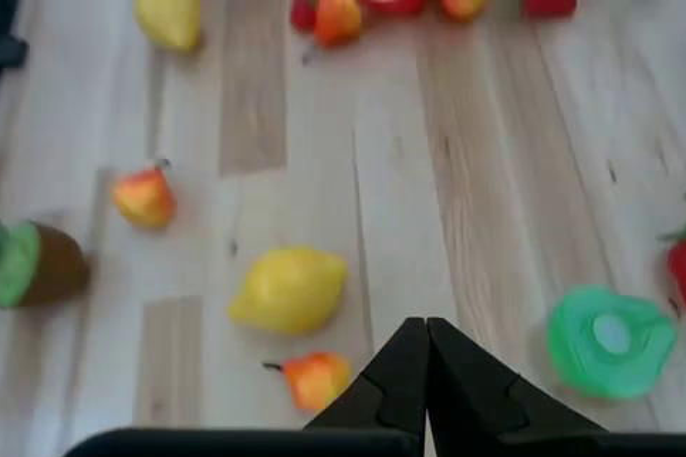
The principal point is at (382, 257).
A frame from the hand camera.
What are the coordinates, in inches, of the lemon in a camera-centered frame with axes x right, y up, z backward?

-1.7, -0.6, -8.5

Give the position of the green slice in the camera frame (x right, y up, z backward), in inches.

3.8, -1.4, -7.7

